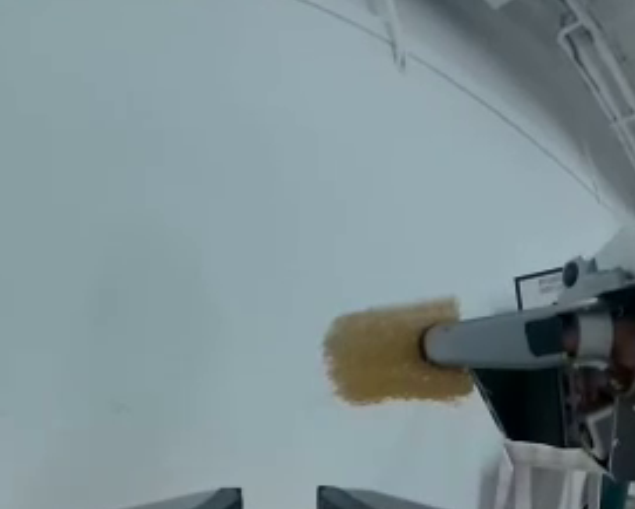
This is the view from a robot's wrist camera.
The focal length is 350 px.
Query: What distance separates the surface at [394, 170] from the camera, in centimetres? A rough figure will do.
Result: 103 centimetres
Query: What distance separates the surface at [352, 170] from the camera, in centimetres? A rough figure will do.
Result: 93 centimetres
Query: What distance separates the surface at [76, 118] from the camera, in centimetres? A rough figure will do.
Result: 57 centimetres
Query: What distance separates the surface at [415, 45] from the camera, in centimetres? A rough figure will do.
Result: 138 centimetres
